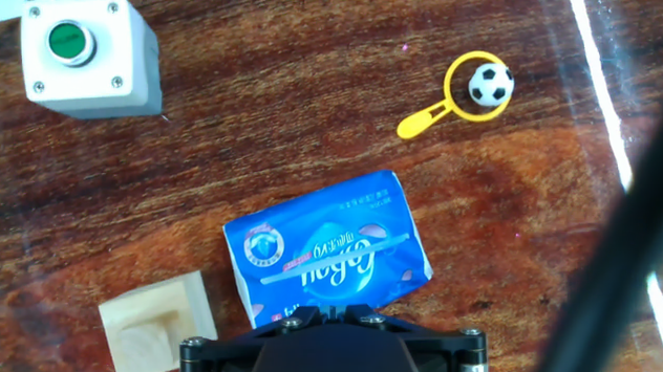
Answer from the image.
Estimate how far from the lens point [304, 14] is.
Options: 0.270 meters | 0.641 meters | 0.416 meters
0.416 meters
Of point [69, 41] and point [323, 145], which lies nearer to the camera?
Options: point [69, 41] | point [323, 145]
point [69, 41]
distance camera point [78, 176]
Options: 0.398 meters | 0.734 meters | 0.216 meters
0.398 meters
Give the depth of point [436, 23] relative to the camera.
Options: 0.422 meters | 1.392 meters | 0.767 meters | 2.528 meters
0.422 meters
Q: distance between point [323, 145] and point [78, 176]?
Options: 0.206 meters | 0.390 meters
0.206 meters
